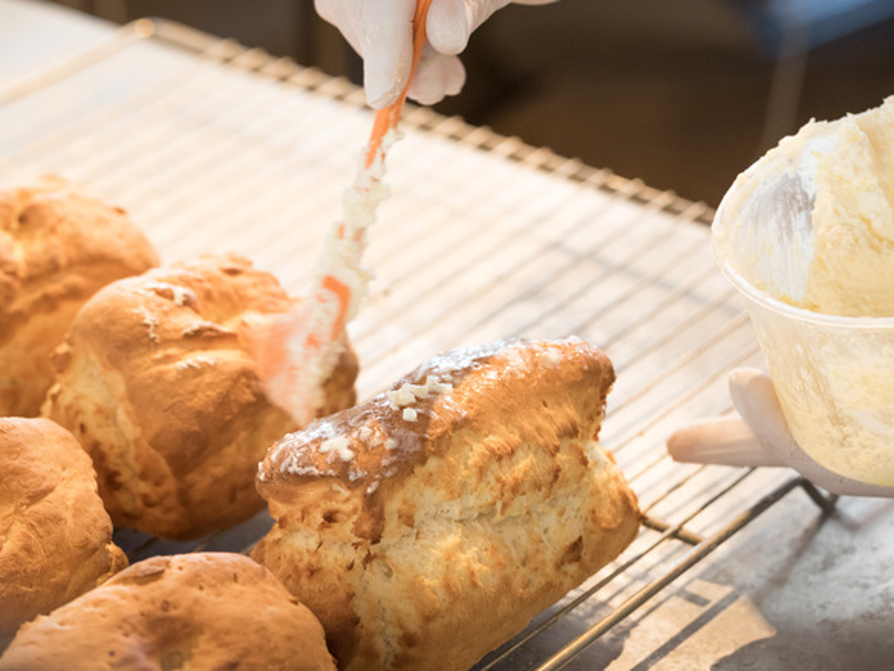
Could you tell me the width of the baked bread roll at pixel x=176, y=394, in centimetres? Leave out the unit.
9.5

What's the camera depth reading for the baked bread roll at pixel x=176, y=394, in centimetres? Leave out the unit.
65.0

